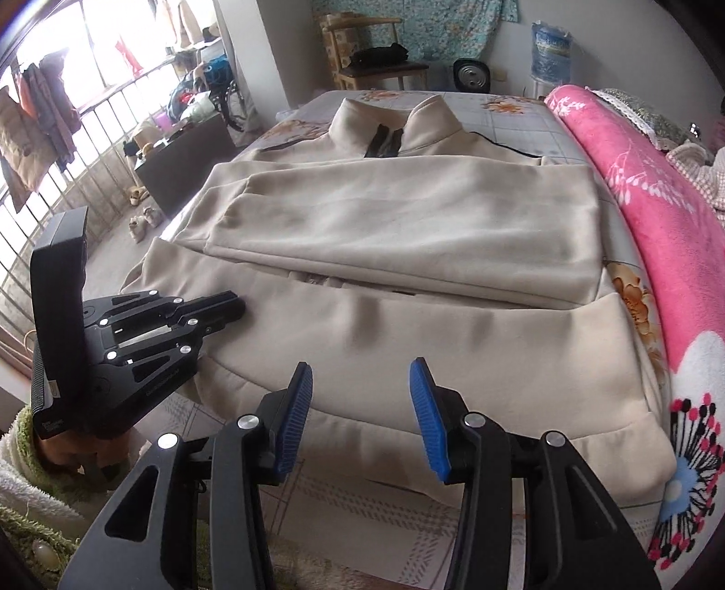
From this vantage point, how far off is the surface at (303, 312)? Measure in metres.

0.191 metres

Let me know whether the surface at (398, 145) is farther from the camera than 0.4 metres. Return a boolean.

false

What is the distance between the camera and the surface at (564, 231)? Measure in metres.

0.189 metres

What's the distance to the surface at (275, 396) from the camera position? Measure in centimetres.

9.5 centimetres

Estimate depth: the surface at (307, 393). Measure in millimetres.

111 millimetres

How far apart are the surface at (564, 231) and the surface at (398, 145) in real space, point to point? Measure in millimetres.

230 millimetres

